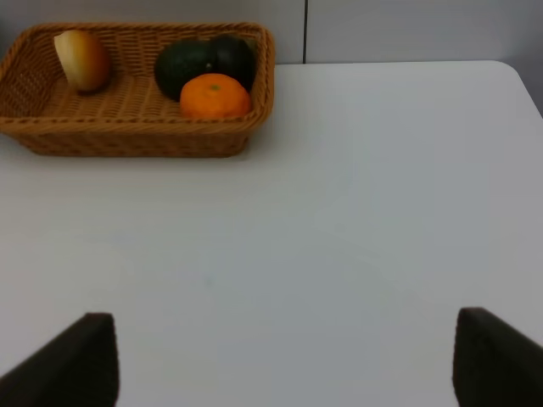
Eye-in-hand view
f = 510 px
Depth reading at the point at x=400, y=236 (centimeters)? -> It's roughly 47.3 cm from the lens.
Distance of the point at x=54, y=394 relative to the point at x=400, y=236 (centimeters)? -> 41.4 cm or so.
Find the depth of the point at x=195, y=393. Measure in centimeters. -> It's 38.1 cm away.
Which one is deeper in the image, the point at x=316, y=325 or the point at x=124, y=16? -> The point at x=124, y=16 lies farther out.
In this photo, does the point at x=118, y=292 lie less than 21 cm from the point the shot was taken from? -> no
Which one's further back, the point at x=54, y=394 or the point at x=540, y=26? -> It would be the point at x=540, y=26.
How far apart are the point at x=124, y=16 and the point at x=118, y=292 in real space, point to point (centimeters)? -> Approximately 36.8 cm.
